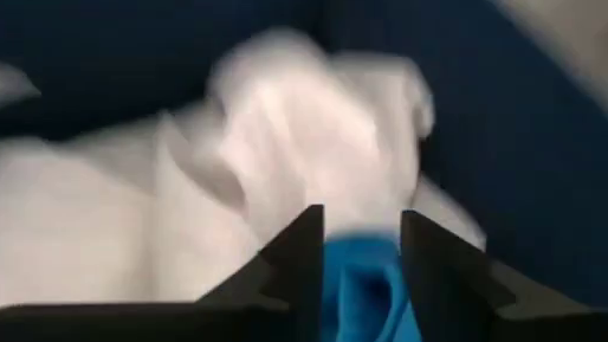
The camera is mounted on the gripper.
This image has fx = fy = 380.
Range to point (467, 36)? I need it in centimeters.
17.9 centimeters
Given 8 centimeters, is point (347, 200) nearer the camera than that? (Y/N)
N
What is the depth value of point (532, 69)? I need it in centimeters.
16.4 centimeters
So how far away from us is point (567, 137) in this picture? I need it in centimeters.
16.7 centimeters
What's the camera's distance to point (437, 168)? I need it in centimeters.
23.6 centimeters
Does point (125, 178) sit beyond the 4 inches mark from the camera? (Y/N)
Y
